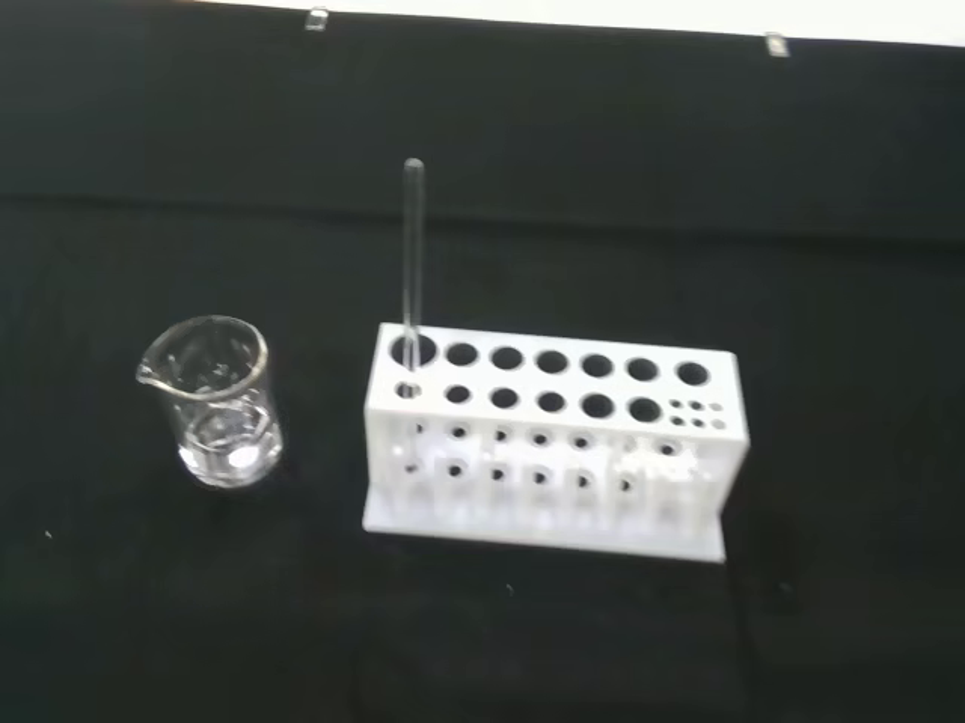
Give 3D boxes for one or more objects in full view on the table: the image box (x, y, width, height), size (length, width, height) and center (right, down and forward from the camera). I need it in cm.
1. clear glass beaker: [136, 316, 147, 172], [7.3, 6.8, 9.8], [-17.0, 2.9, 59.0] cm

